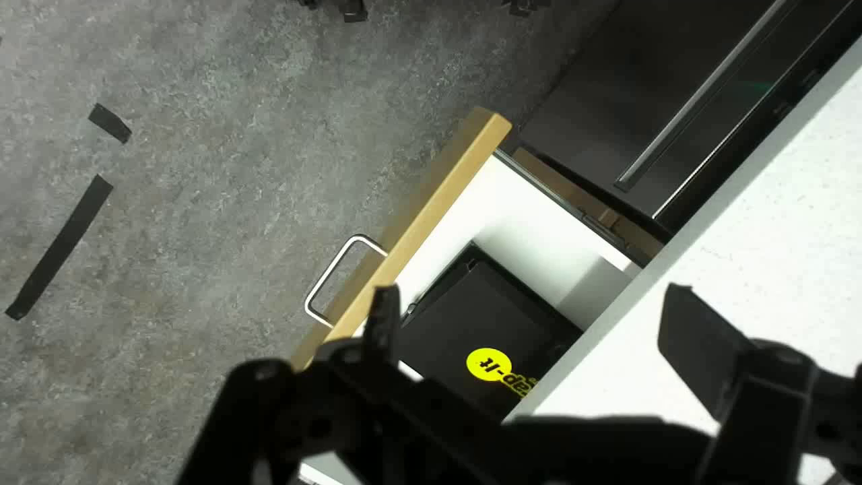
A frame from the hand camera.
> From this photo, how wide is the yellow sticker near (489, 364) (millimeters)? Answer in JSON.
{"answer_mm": 49}
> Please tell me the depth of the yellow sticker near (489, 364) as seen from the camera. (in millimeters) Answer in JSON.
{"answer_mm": 542}
